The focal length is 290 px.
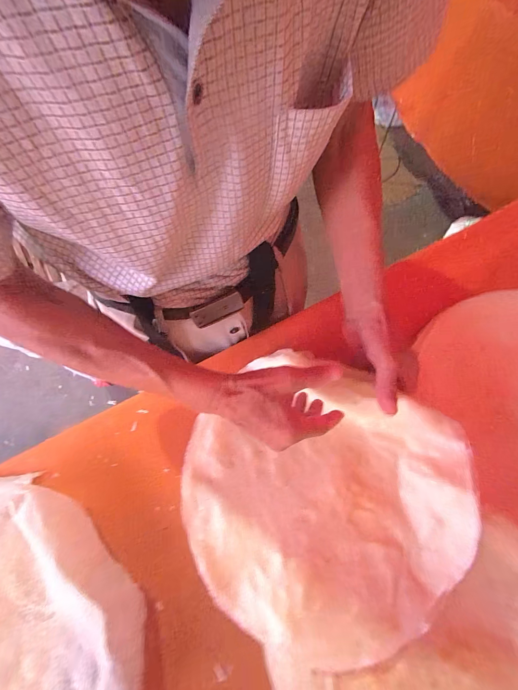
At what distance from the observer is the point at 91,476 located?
1.335 feet

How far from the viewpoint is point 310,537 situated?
362 mm

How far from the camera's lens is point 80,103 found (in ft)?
0.47

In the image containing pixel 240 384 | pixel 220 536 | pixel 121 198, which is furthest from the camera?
pixel 220 536

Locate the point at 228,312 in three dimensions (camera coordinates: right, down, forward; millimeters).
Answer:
(-39, -42, 376)

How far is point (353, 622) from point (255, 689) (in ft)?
0.46

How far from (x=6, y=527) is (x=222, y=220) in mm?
481

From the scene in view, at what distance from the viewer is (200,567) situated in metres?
0.36

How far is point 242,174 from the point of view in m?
0.21

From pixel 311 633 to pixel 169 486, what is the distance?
23.7 cm

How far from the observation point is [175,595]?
1.195 ft

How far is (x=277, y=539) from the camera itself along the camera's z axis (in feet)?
1.20

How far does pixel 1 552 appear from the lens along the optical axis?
14.90 inches

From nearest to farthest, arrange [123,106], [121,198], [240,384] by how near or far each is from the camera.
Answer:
[123,106], [121,198], [240,384]

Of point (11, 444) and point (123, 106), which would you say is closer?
point (123, 106)

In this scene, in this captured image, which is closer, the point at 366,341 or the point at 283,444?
the point at 283,444

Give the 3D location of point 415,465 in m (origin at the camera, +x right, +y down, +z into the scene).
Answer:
(0.197, 0.152, 0.365)

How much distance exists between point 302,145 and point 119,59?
0.13 metres

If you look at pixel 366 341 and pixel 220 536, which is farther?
pixel 220 536

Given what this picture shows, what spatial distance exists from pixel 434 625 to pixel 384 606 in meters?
0.06

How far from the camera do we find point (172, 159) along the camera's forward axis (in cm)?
18.3

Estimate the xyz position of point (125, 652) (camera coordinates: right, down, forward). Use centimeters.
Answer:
(-15.2, 34.9, 32.8)

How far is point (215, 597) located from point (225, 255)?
15.56 inches
